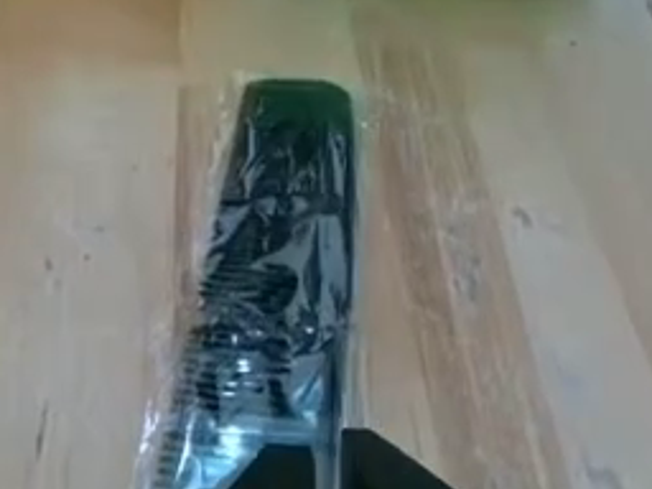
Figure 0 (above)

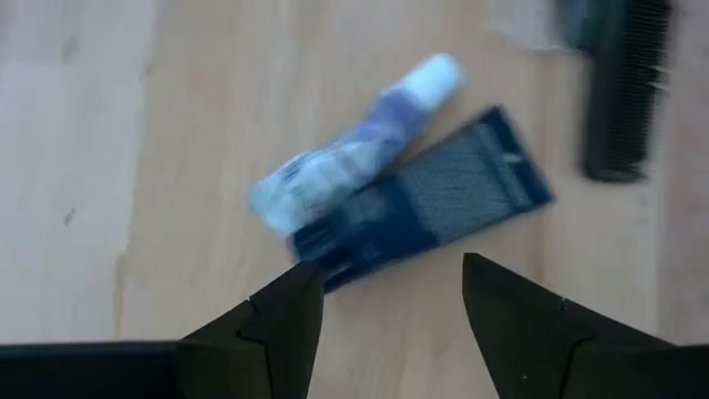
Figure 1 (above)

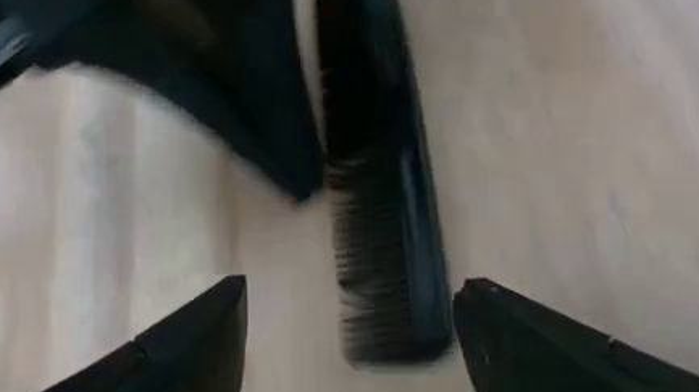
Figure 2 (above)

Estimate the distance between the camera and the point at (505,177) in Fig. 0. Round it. 8in.
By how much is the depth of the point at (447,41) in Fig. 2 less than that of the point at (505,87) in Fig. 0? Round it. 3in.
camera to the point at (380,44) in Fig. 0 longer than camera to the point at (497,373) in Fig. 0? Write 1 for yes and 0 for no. 1
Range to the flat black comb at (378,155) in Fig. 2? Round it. 5in.
